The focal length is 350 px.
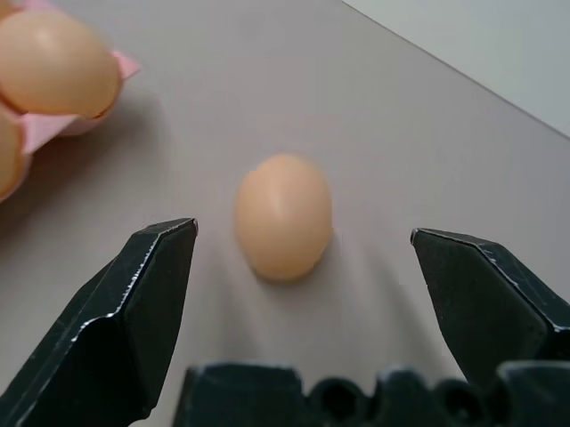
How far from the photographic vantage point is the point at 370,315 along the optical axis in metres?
0.142

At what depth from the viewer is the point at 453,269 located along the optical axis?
0.081 metres

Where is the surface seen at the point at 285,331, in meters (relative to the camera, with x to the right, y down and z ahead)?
(0.002, 0.046, 0.135)

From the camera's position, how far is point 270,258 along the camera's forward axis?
0.127 m

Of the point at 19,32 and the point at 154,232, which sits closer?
the point at 154,232

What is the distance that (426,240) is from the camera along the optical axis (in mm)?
94

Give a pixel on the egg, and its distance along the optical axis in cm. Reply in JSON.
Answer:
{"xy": [285, 217], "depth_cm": 12.6}

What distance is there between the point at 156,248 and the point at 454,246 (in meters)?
0.066

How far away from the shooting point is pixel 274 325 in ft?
0.445

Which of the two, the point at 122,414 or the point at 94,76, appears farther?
the point at 94,76

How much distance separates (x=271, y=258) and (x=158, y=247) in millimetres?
60

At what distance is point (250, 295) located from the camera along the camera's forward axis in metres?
0.139

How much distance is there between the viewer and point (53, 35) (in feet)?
0.439

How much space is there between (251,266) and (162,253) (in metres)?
0.076

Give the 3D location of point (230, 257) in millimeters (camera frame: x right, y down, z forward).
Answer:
(-21, 19, 145)

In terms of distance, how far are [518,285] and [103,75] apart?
154mm

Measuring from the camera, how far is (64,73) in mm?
131

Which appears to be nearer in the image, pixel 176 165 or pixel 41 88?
pixel 41 88
